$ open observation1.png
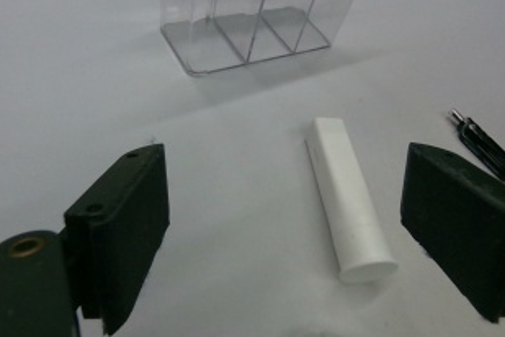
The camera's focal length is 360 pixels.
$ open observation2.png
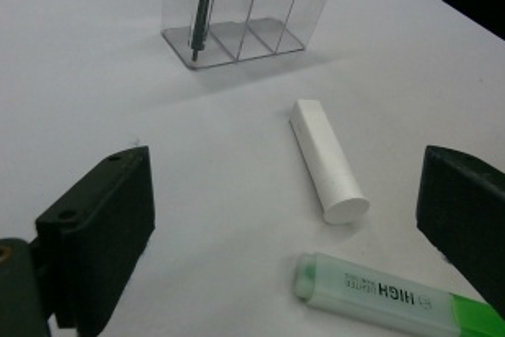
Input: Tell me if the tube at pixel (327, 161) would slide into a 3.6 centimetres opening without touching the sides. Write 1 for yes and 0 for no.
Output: 1
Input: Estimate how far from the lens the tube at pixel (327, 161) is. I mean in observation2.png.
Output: 21.4 centimetres
